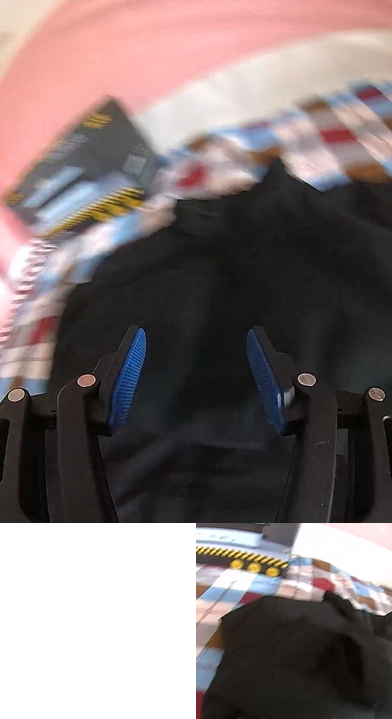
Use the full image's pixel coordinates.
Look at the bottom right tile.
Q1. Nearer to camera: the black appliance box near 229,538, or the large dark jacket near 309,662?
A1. the large dark jacket

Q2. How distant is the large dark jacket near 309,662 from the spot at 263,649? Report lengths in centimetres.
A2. 6.0 centimetres

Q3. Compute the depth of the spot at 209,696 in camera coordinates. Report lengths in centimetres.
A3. 18.4 centimetres

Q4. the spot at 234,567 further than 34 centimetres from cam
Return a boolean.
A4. true

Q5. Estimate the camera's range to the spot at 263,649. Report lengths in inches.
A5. 8.9 inches

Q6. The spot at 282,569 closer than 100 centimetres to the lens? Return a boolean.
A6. true

